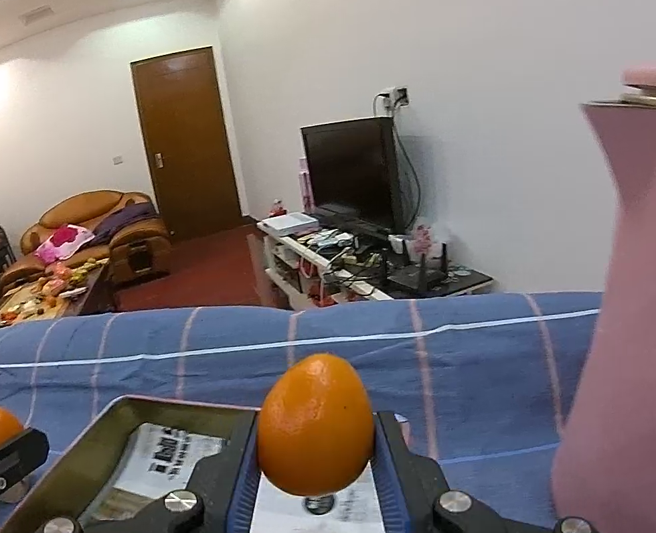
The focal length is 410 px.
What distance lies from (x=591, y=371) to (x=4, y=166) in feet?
15.670

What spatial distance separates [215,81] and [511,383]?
4.586 meters

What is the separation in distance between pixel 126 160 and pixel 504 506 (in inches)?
175.83

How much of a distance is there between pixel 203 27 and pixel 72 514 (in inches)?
188.72

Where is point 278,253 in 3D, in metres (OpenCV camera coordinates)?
(-0.287, -0.077, 2.373)

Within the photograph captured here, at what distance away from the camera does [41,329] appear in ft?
1.165

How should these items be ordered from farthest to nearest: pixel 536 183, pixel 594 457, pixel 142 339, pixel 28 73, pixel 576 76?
pixel 28 73, pixel 536 183, pixel 576 76, pixel 142 339, pixel 594 457

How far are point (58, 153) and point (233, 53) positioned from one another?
6.719ft

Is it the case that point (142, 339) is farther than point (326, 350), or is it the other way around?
point (142, 339)

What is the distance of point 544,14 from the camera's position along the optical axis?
0.830 meters

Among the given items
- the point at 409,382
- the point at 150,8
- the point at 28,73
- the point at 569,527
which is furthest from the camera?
the point at 150,8

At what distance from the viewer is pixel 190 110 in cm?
404.6

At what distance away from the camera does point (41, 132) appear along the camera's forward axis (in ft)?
11.017

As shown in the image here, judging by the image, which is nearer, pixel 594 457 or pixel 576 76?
pixel 594 457

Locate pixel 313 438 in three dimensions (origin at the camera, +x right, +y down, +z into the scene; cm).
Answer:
(-0.3, 4.2, 9.5)

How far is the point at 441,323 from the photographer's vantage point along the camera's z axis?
275mm

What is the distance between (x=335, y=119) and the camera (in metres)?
2.095

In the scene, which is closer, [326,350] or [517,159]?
[326,350]

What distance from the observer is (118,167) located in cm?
383.5

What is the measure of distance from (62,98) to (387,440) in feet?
15.322

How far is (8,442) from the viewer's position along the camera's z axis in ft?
0.407

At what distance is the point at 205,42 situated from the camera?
392.2 cm

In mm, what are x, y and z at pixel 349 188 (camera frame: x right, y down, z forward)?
(93, -345, 1794)
